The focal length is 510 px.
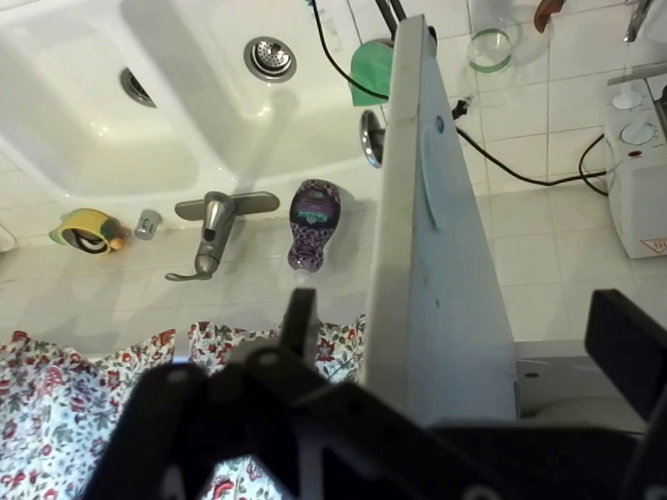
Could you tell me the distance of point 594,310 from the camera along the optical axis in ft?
0.51

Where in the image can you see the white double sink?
(178, 104)

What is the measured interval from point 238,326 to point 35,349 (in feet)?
1.39

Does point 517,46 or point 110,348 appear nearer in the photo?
point 517,46

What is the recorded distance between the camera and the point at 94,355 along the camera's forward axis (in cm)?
113.1

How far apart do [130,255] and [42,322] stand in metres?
0.25

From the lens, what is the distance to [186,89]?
1.02m

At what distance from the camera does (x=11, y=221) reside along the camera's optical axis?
1340mm

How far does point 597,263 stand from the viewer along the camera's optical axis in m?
0.88

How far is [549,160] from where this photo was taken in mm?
941

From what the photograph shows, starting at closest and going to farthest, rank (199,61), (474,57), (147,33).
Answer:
(474,57), (147,33), (199,61)

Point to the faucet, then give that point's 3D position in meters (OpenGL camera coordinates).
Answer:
(212, 232), at (-0.217, 0.031, -0.934)

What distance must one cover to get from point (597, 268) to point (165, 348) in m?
0.80

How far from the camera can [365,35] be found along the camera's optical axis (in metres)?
0.79

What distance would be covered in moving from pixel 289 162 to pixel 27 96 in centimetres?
59.6

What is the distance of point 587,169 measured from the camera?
3.096 feet

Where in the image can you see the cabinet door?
(431, 257)

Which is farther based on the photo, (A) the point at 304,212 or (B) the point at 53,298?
(B) the point at 53,298

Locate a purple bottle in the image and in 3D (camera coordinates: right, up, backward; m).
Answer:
(313, 222), at (-0.038, 0.054, -1.003)

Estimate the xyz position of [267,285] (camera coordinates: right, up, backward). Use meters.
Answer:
(-0.141, -0.075, -1.099)

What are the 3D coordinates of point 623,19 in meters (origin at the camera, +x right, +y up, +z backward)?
(0.417, 0.331, -0.713)
